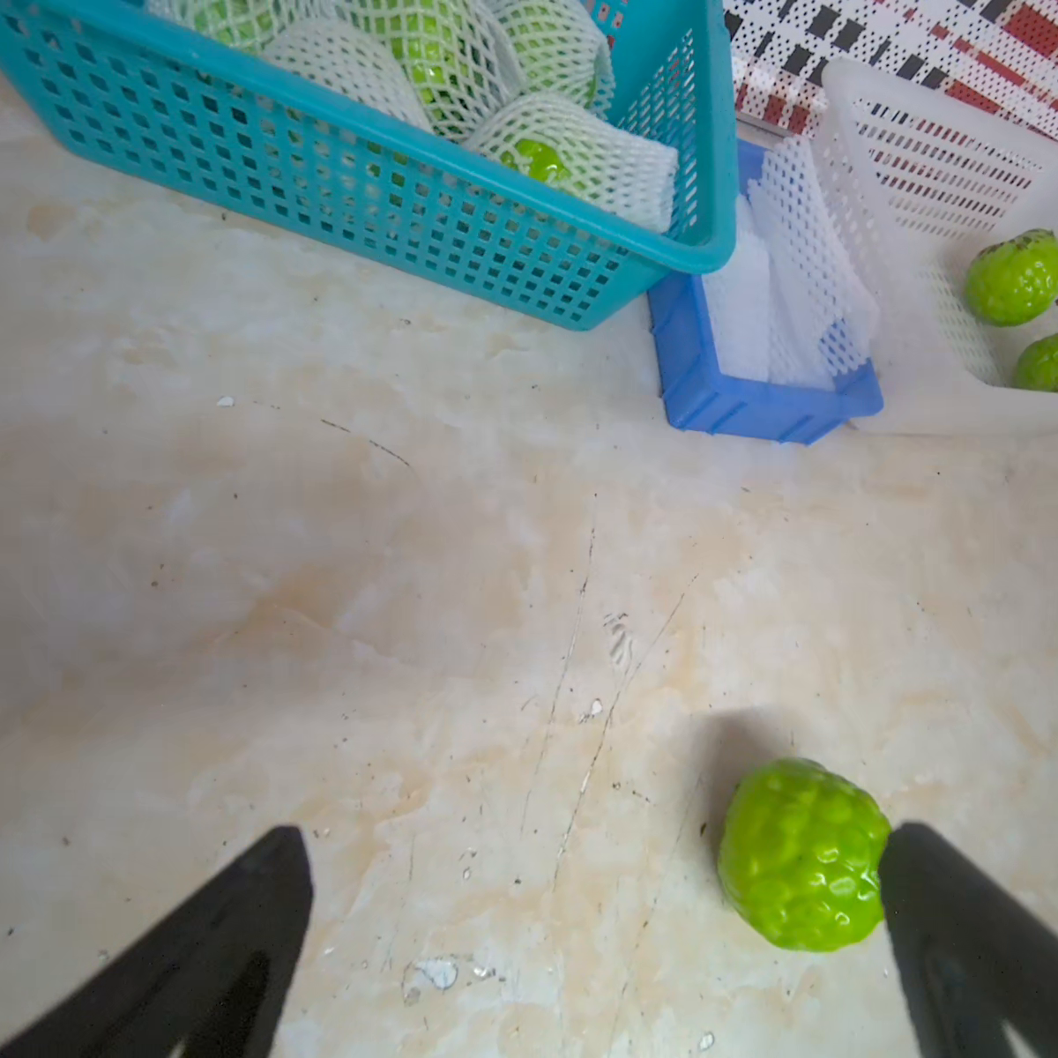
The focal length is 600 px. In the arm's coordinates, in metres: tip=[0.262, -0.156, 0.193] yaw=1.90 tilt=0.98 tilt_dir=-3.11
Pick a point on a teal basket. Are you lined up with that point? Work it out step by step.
Teal basket: at (147, 97)
Going straight down, the gripper lands at: (418, 842)
Offset right in the image ≈ -0.152 m
Offset up in the image ≈ 0.255 m
Image right, in the arm's axes = (cos(yaw), sin(yaw)) = (cos(1.90), sin(1.90)) = (-0.323, 0.946)
Image up, in the arm's axes = (-sin(yaw), cos(yaw)) = (-0.946, -0.323)
Move = offset right · image right + offset up · image up = -0.152 · (-0.323, 0.946) + 0.255 · (-0.946, -0.323) = (-0.192, -0.226) m
Target = tip + move = (0.262, -0.156) + (-0.192, -0.226) = (0.070, -0.382) m
Distance to move = √((-0.192)² + (-0.226)²) = 0.297 m
Lined up (within 0.02 m)? 0.297 ≥ 0.02, so no
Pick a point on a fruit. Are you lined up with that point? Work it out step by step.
Fruit: at (806, 835)
Going straight down, the gripper lands at: (418, 842)
Offset right in the image ≈ 0.148 m
Offset up in the image ≈ 0.002 m
Image right, in the arm's axes = (cos(yaw), sin(yaw)) = (cos(1.90), sin(1.90)) = (-0.323, 0.946)
Image up, in the arm's axes = (-sin(yaw), cos(yaw)) = (-0.946, -0.323)
Move = offset right · image right + offset up · image up = 0.148 · (-0.323, 0.946) + 0.002 · (-0.946, -0.323) = (-0.050, 0.139) m
Target = tip + move = (0.262, -0.156) + (-0.050, 0.139) = (0.212, -0.017) m
Distance to move = √((-0.050)² + 0.139²) = 0.148 m
Lined up (within 0.02 m)? 0.148 ≥ 0.02, so no
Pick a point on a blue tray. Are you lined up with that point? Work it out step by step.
Blue tray: at (711, 402)
Going straight down, the gripper lands at: (418, 842)
Offset right in the image ≈ 0.132 m
Offset up in the image ≈ 0.213 m
Image right, in the arm's axes = (cos(yaw), sin(yaw)) = (cos(1.90), sin(1.90)) = (-0.323, 0.946)
Image up, in the arm's axes = (-sin(yaw), cos(yaw)) = (-0.946, -0.323)
Move = offset right · image right + offset up · image up = 0.132 · (-0.323, 0.946) + 0.213 · (-0.946, -0.323) = (-0.244, 0.056) m
Target = tip + move = (0.262, -0.156) + (-0.244, 0.056) = (0.018, -0.100) m
Distance to move = √((-0.244)² + 0.056²) = 0.250 m
Lined up (within 0.02 m)? 0.250 ≥ 0.02, so no
